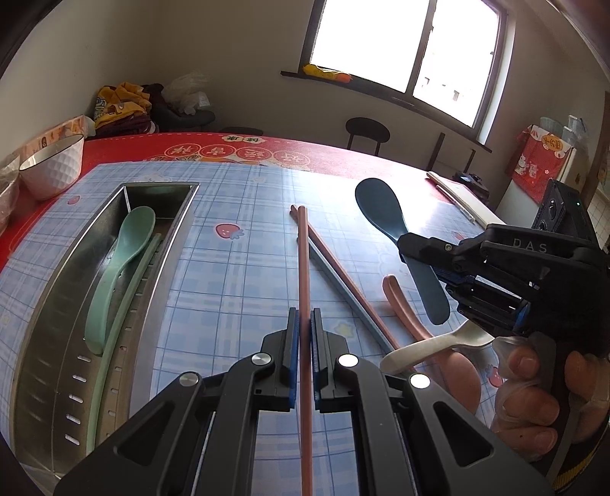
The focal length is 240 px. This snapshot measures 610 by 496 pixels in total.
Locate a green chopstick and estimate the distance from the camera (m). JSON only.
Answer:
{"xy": [129, 298], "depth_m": 0.141}

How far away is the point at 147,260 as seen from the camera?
172 mm

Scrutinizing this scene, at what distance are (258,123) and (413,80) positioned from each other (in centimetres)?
101.5

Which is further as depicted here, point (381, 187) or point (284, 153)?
point (284, 153)

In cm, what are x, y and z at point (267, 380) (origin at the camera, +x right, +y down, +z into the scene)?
(-1.2, 4.3, 7.1)

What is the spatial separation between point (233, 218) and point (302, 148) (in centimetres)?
32.1

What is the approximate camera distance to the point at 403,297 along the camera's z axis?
0.629ft

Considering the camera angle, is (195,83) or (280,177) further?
(195,83)

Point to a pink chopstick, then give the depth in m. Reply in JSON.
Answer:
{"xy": [304, 267], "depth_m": 0.145}

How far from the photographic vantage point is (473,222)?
405 millimetres

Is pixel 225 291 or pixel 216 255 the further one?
pixel 216 255

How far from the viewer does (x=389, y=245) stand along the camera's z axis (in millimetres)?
267

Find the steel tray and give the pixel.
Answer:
(50, 343)

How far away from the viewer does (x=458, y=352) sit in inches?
6.10

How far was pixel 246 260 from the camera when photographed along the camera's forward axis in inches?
8.01

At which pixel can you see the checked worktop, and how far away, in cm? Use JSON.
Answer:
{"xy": [236, 282], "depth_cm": 18.3}

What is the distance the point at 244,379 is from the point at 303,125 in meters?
1.283

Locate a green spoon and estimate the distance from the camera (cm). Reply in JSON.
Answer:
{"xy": [133, 234], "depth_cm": 17.6}

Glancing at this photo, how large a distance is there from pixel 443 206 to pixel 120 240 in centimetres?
53.6

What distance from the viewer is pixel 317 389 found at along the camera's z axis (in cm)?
7.1

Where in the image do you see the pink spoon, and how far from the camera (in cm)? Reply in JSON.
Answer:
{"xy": [403, 305], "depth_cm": 18.7}

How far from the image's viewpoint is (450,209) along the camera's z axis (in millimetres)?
422

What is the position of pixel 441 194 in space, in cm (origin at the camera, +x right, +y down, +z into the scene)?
(33.1, -14.2, 48.2)
